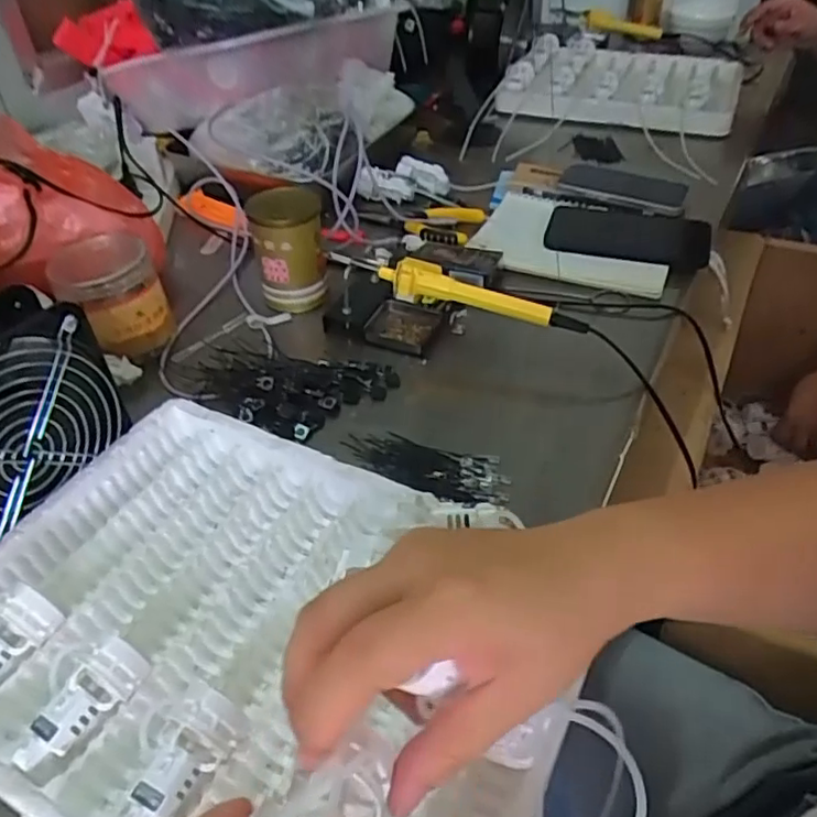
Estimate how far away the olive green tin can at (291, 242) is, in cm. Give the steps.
Opposite edges: (284, 186), (293, 314)
True span ≈ 12.3 cm
Span in the image = √((293 − 284)² + (314 − 186)²) = 128 px
Focal length ≈ 680 px
Distance = focal length × true span / span in the image = 680 × 12.3 / 128 = 65.3 cm
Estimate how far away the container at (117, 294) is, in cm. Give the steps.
Opposite edges: (88, 237), (136, 359)
True span ≈ 11.3 cm
Span in the image = √((136 − 88)² + (359 − 237)²) = 131 px
Distance = focal length × true span / span in the image = 680 × 11.3 / 131 = 58.7 cm
